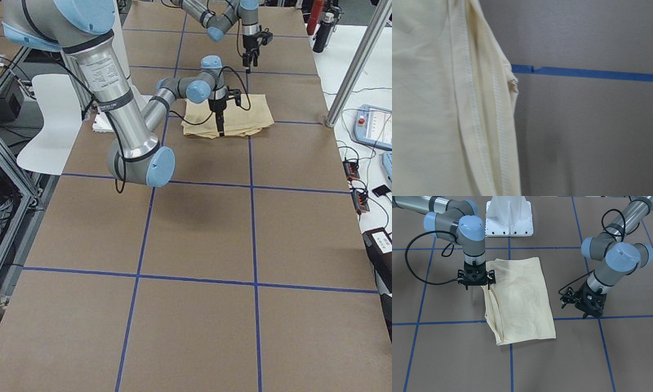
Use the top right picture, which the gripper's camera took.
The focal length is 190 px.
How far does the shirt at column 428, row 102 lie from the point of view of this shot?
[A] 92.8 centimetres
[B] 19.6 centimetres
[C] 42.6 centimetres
B
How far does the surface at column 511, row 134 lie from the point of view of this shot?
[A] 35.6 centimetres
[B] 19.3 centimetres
B
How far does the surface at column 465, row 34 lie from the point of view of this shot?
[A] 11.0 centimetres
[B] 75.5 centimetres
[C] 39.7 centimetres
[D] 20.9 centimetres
D
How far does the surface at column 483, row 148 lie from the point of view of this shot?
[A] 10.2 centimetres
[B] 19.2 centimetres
B
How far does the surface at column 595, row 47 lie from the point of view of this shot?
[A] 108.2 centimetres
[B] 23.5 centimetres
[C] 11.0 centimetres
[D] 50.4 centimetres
B
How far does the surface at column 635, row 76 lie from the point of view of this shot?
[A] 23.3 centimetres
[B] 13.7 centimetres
A
